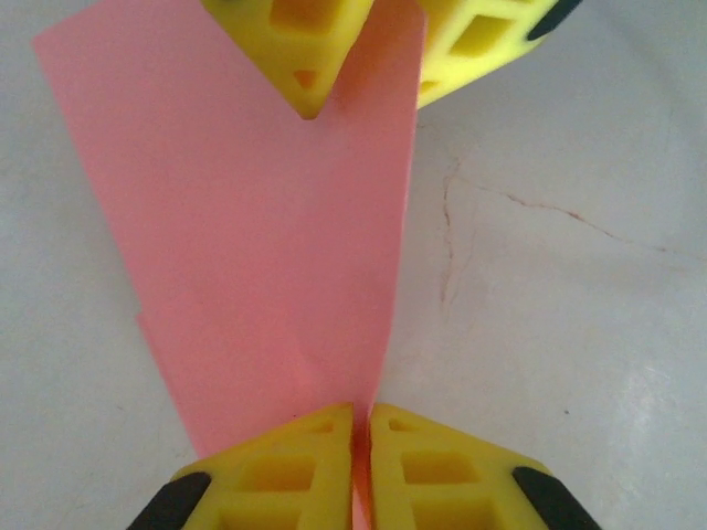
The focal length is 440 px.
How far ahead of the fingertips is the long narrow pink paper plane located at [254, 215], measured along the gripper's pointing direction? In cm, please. That'd be 4.3 centimetres.
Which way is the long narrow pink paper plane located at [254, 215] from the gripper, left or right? Hmm, left.
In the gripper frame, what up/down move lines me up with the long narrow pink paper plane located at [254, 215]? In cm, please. Move the gripper 3.3 centimetres up.
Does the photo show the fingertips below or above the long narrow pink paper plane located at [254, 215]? In the photo, the fingertips are below the long narrow pink paper plane located at [254, 215].
